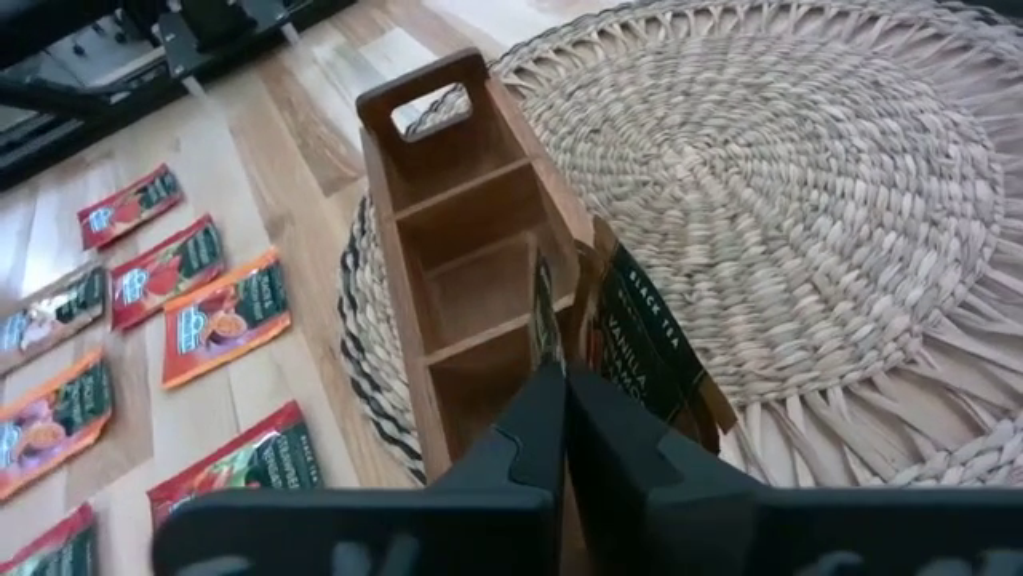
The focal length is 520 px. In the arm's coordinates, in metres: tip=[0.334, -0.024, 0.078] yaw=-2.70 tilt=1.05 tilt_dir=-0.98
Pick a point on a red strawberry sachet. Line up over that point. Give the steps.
Red strawberry sachet: at (165, 272)
Where the gripper would land: (609, 503)
Offset right in the picture ≈ -0.264 m
Offset up in the picture ≈ 0.160 m
Picture right, in the arm's axes = (cos(yaw), sin(yaw)) = (cos(-2.70), sin(-2.70)) = (-0.904, -0.427)
Picture up, in the arm's axes = (-sin(yaw), cos(yaw)) = (0.427, -0.904)
Move = offset right × picture right + offset up × picture up = -0.264 × (-0.904, -0.427) + 0.160 × (0.427, -0.904) = (0.307, -0.032) m
New position = tip + move = (0.334, -0.024) + (0.307, -0.032) = (0.641, -0.056) m
Length of the move = √(0.307² + (-0.032)²) = 0.309 m
Lined up before the move (within 0.02 m)? 0.309 ≥ 0.02, so no
